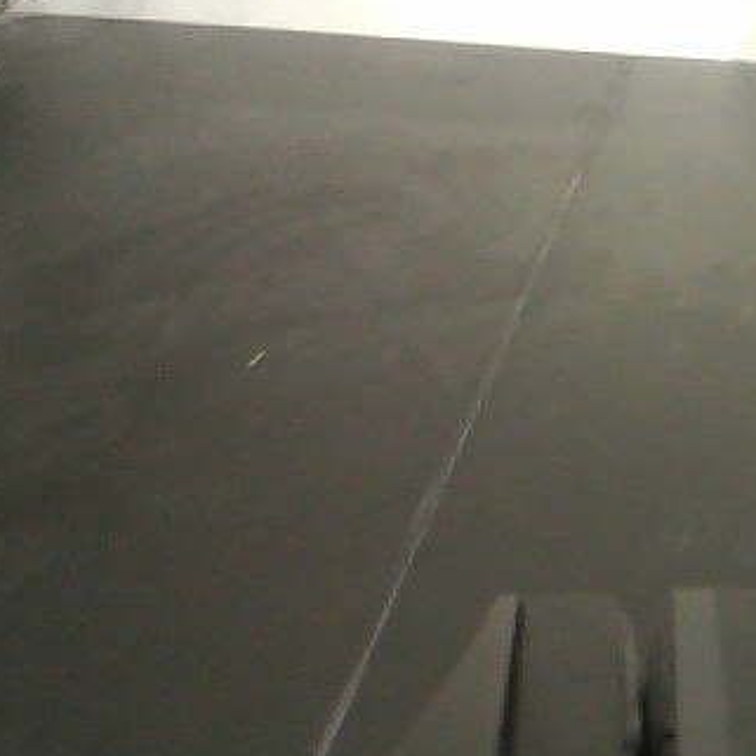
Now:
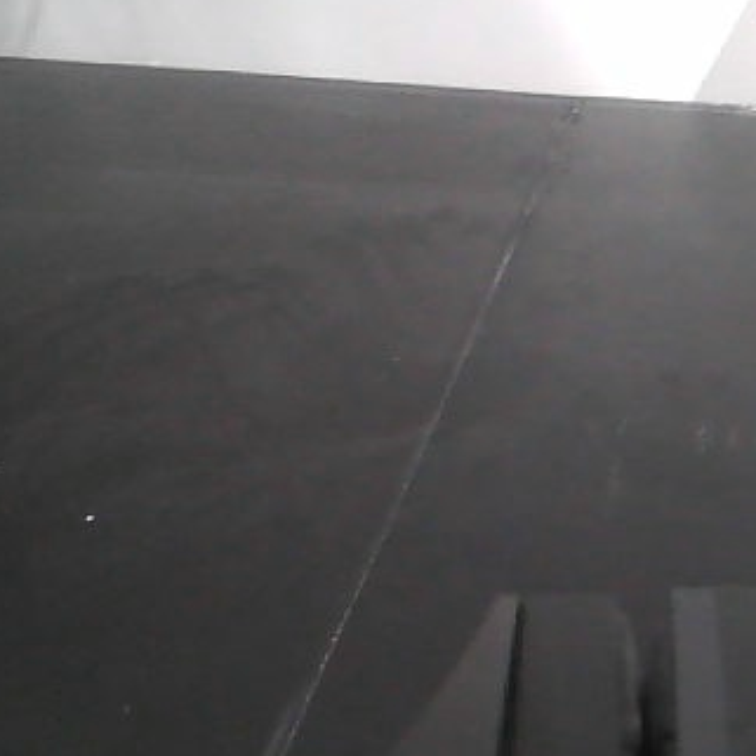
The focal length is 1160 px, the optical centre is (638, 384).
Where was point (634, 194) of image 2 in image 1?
[683, 133]
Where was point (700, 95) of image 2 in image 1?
[738, 55]
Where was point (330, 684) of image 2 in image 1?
[456, 466]
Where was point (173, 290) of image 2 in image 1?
[295, 200]
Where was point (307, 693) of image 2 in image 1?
[438, 472]
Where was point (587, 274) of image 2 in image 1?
[644, 193]
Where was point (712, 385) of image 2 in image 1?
[752, 275]
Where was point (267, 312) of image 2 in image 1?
[376, 217]
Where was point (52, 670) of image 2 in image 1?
[241, 452]
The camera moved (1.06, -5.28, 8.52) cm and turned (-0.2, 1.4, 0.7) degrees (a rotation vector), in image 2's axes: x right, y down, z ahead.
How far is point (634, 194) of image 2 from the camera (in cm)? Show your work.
In image 1: (683, 133)
Lens distortion: small
Without the rotation = (683, 133) rotated by (0.2, -1.4, -0.7) degrees = (652, 129)
Shift in y = 129 - 194 = -65 px
Pixels from centre = 129 - 384 = -255 px
Depth = (focal length * move down - pixels from centre * move ahead) / shift = (1160 * (-5.28) - (-255) * 8.52) / (-65) = (-6124.8 - (-2172.6)) / (-65) = -3952.2 / (-65) = 60.8 cm
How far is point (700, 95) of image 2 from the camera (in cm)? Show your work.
In image 1: (738, 55)
Lens distortion: small
Without the rotation = (738, 55) rotated by (0.2, -1.4, -0.7) degrees = (706, 50)
Shift in y = 50 - 95 = -45 px
Pixels from centre = 50 - 384 = -334 px
Depth = (focal length * move down - pixels from centre * move ahead) / shift = (1160 * (-5.28) - (-334) * 8.52) / (-45) = (-6124.8 - (-2845.68)) / (-45) = -3279.12 / (-45) = 72.9 cm
